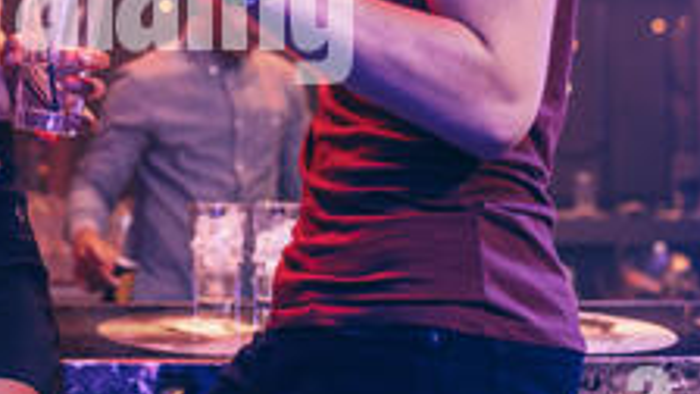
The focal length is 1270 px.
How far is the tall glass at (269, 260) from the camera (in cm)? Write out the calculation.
Edge pixels: (294, 203), (260, 320)
Real span ~ 17.2 cm
Span in the image = sqrt((294 - 260)**2 + (320 - 203)**2) = 122 px
Depth = focal length * real span / span in the image = 1270 * 17.2 / 122 = 179.0 cm
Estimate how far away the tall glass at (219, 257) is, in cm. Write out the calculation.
Edge pixels: (219, 203), (219, 310)
Real span ~ 15.4 cm
Span in the image = 310 - 203 = 107 px
Depth = focal length * real span / span in the image = 1270 * 15.4 / 107 = 182.8 cm
